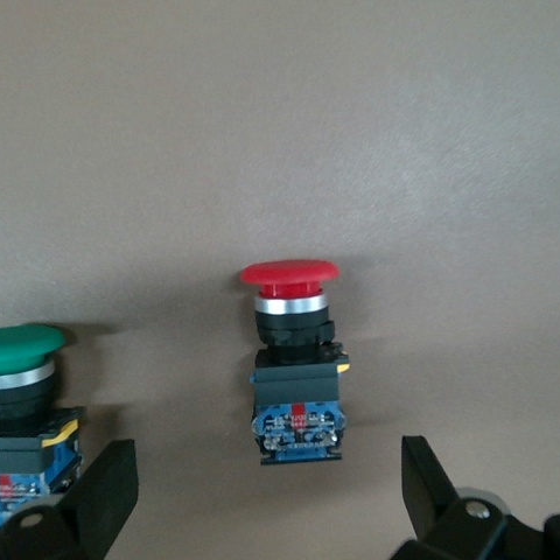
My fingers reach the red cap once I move 5 millimetres right, 60 millimetres up and 11 millimetres forward.
